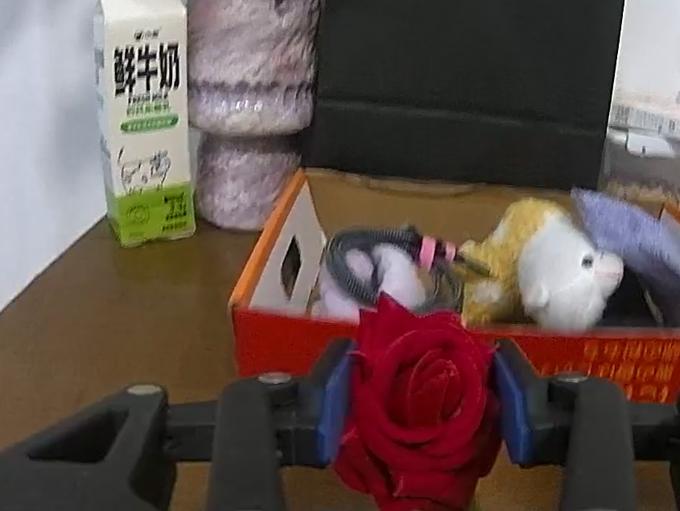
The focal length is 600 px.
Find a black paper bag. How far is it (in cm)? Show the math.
Location: (476, 22)
Edge pixels: (320, 16), (616, 56)
Span in pixels = √((616 - 320)² + (56 - 16)²) = 299 px
Physical span ≈ 25.3 cm
Distance = focal length × physical span / span in pixels = 600 × 25.3 / 299 = 50.8 cm
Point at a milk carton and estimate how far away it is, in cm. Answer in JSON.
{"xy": [143, 111], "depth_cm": 45.6}
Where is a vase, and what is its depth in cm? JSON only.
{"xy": [252, 87], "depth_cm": 48.3}
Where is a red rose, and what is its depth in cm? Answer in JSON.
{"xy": [420, 392], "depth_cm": 13.3}
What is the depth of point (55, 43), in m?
0.583
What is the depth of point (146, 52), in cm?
44.2
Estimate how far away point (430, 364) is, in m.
0.137
